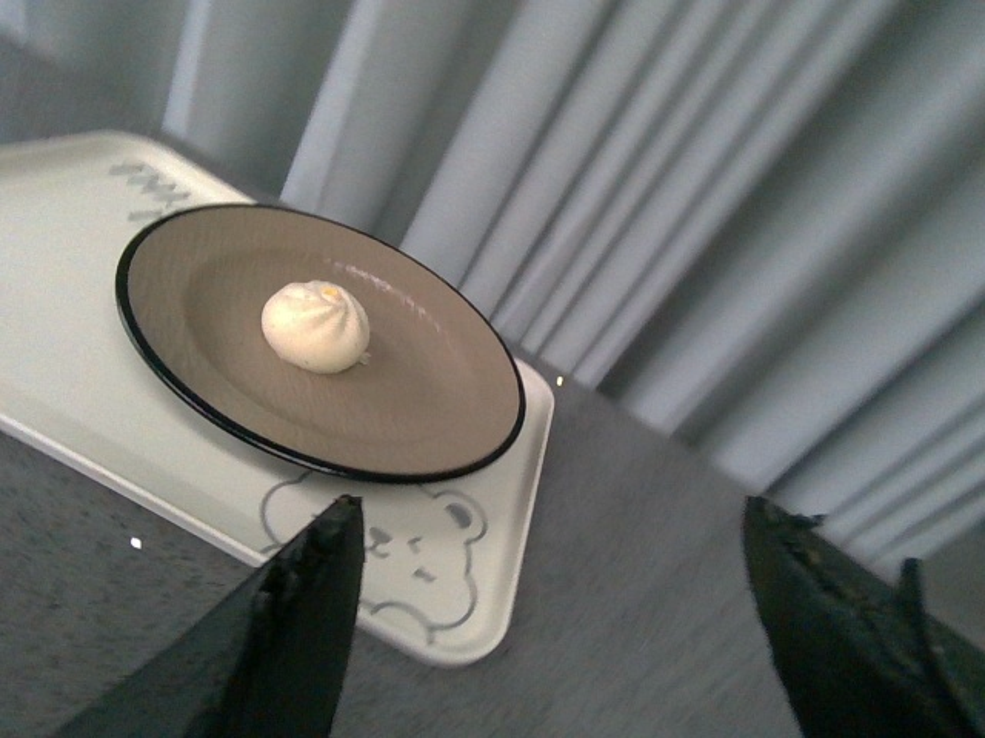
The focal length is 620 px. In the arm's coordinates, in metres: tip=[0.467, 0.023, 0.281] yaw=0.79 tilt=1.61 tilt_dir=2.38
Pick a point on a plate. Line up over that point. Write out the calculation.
Plate: at (433, 408)
Going straight down, the gripper lands: below the picture
Error right in the picture: about 0.013 m
Error up in the picture: about 0.233 m
Picture right, in the arm's axes = (cos(yaw), sin(yaw)) = (cos(0.79), sin(0.79)) = (0.704, 0.710)
Picture up, in the arm's axes = (-sin(yaw), cos(yaw)) = (-0.710, 0.704)
Move = error right * picture right + error up * picture up = 0.013 * (0.704, 0.710) + 0.233 * (-0.710, 0.704) = (-0.156, 0.173) m
Target = tip + move = (0.467, 0.023) + (-0.156, 0.173) = (0.311, 0.196) m
Length of the move = sqrt((-0.156)^2 + 0.173^2) = 0.233 m
Lined up before moving (within 0.02 m)? 0.233 >= 0.02, so no
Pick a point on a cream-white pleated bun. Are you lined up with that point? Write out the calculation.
Cream-white pleated bun: at (316, 326)
Going straight down, the gripper lands: below the picture
Error right in the picture: about -0.064 m
Error up in the picture: about 0.218 m
Picture right, in the arm's axes = (cos(yaw), sin(yaw)) = (cos(0.79), sin(0.79)) = (0.704, 0.710)
Picture up, in the arm's axes = (-sin(yaw), cos(yaw)) = (-0.710, 0.704)
Move = error right * picture right + error up * picture up = -0.064 * (0.704, 0.710) + 0.218 * (-0.710, 0.704) = (-0.200, 0.108) m
Target = tip + move = (0.467, 0.023) + (-0.200, 0.108) = (0.267, 0.131) m
Length of the move = sqrt((-0.200)^2 + 0.108^2) = 0.227 m
Lined up (within 0.02 m)? 0.227 >= 0.02, so no
